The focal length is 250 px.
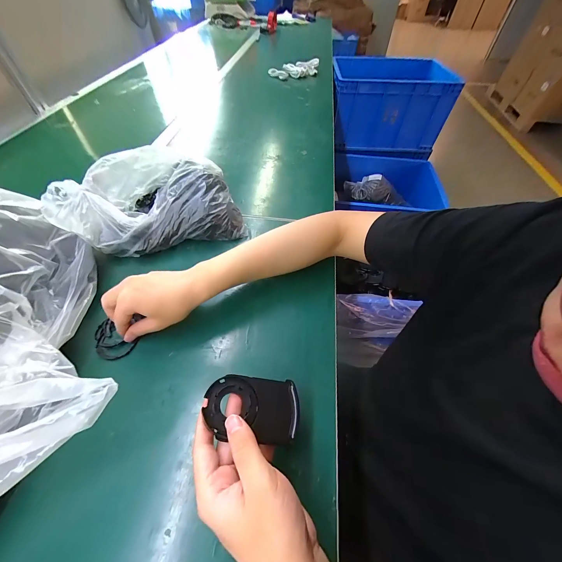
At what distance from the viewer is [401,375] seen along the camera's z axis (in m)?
0.347

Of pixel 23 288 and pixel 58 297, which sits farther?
pixel 58 297

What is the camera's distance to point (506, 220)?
0.756 feet

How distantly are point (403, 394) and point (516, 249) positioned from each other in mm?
216

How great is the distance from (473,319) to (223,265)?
0.906 ft

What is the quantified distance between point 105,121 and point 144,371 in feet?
3.654

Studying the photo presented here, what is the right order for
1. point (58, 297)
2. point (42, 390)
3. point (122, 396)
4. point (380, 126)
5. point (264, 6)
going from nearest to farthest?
point (42, 390) < point (122, 396) < point (58, 297) < point (380, 126) < point (264, 6)

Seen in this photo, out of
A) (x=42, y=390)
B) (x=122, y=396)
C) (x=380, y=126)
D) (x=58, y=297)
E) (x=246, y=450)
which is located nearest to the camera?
(x=246, y=450)

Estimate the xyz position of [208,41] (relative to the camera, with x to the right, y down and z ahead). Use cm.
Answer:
(-52.6, -174.4, 180.1)

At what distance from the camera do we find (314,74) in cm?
100.6

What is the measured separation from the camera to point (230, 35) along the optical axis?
143.1cm

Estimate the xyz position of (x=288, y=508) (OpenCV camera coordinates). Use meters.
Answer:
(0.005, 0.155, 0.168)

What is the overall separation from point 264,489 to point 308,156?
2.197 ft

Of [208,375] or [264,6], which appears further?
[264,6]

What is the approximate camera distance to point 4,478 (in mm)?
181

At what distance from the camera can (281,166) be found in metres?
0.609

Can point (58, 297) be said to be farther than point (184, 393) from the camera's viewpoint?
Yes

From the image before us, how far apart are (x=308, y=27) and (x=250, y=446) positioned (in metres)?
2.124

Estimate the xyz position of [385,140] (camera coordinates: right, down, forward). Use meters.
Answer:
(0.525, -0.707, 1.242)

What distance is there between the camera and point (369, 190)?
1.192 meters

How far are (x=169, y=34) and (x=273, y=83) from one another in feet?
5.488

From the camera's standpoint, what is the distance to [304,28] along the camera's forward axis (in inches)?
59.44

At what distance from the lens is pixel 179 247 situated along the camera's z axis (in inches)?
17.27
